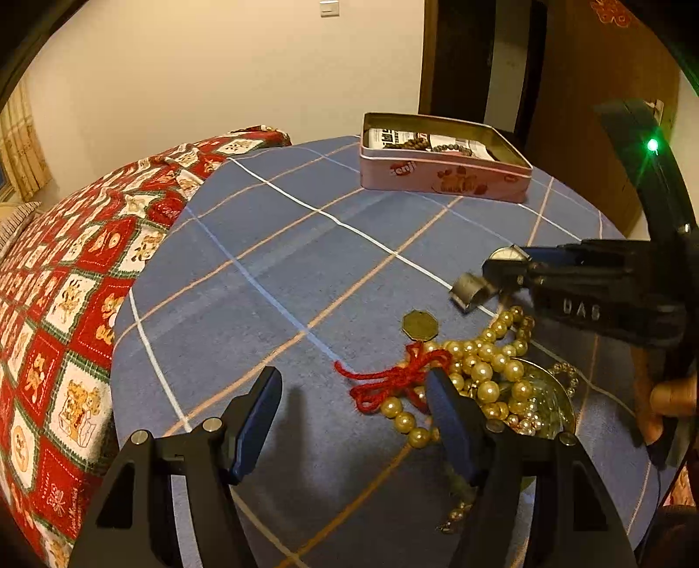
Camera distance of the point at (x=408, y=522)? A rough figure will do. 3 in or so.
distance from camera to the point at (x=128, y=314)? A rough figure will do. About 6 in.
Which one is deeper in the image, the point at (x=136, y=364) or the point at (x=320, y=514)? The point at (x=136, y=364) is deeper.
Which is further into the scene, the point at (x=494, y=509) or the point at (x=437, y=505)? The point at (x=437, y=505) is farther.
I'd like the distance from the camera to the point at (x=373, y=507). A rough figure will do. Looks like 4 in.
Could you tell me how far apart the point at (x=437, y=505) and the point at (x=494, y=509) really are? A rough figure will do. approx 3 in
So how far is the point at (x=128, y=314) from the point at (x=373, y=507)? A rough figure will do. It comes to 8 in.
